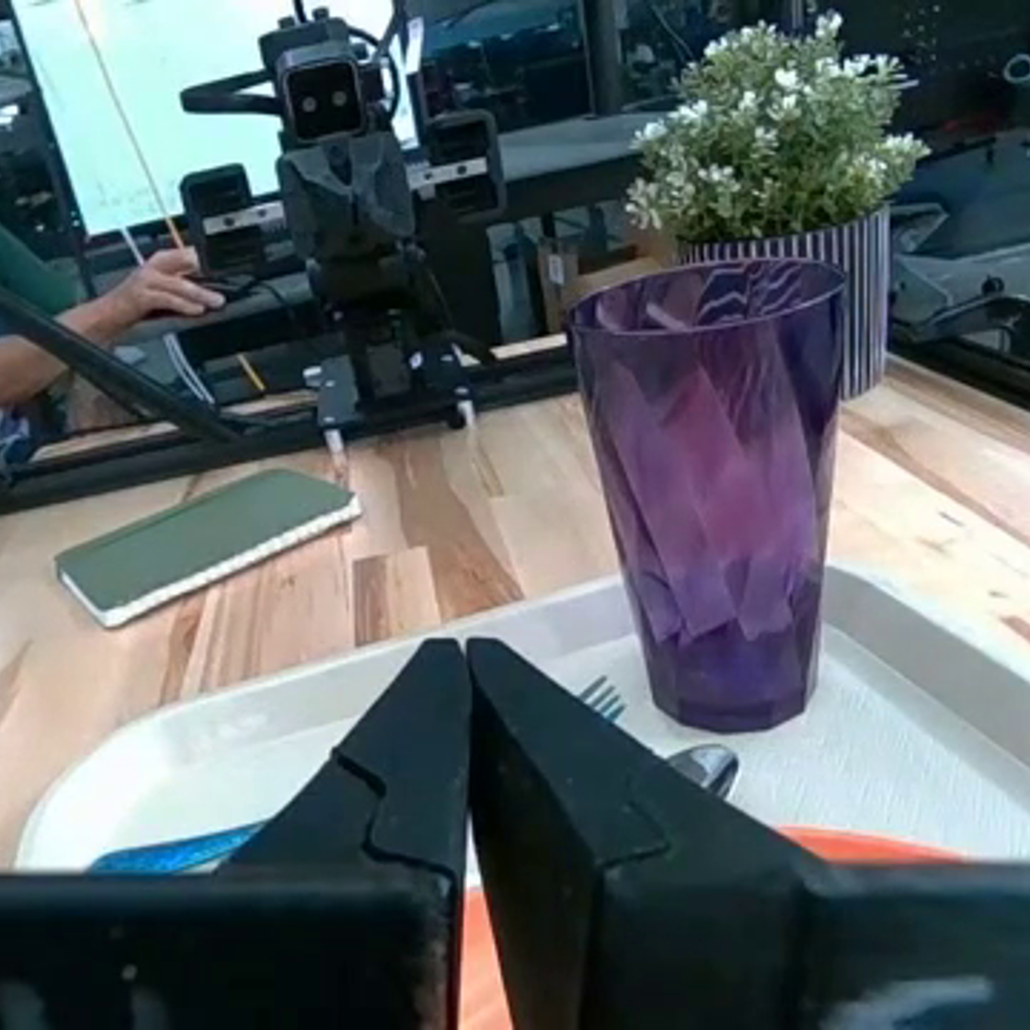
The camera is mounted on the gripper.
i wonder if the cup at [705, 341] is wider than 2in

Yes.

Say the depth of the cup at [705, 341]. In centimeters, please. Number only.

27.8

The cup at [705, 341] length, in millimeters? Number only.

171

